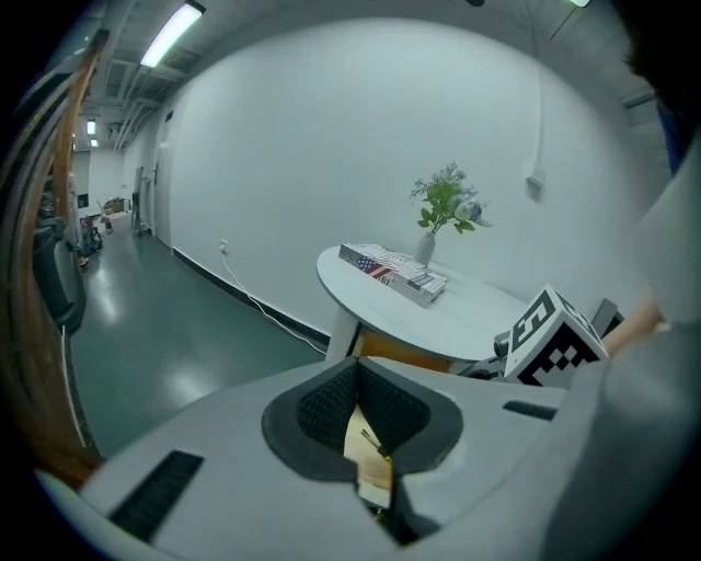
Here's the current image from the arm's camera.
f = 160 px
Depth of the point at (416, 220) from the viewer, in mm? Estimated at 673 mm.
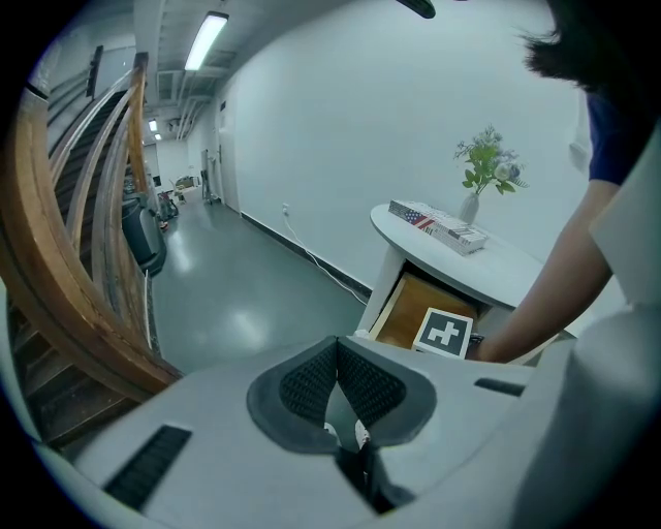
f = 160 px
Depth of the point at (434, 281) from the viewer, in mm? Estimated at 380 mm.
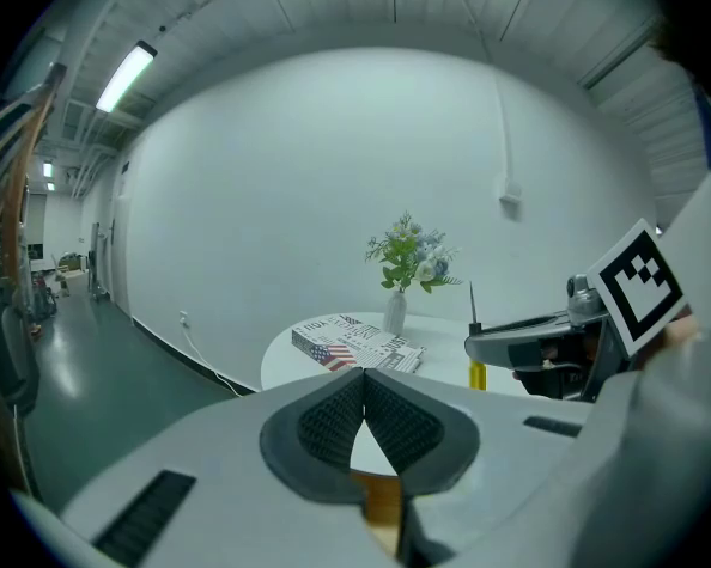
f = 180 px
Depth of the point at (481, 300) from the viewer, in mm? Estimated at 656 mm.
